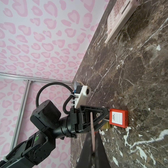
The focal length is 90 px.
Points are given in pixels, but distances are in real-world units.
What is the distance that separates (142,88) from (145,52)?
7.8 cm

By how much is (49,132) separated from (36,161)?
0.078 meters

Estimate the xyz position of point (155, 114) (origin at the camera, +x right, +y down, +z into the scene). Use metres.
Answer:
(0.140, 0.056, 0.172)

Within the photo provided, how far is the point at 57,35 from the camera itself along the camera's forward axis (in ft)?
1.933

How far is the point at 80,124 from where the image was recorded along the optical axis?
246 mm

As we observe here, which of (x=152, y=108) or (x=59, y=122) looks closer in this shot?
(x=152, y=108)

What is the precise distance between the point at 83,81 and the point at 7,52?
0.558 m

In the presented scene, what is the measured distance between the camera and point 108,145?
30.5 centimetres

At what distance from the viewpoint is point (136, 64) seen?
22.9cm

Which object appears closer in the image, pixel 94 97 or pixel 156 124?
pixel 156 124

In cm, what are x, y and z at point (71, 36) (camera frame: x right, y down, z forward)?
(-7.3, -27.4, 59.4)

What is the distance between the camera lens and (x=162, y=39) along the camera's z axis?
17.3 cm

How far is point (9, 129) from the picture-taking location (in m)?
0.755

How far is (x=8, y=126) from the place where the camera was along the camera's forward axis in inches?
29.91

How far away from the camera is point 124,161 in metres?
0.231

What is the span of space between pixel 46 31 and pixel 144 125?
2.074ft

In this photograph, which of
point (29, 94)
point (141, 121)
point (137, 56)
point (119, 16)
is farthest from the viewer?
point (29, 94)
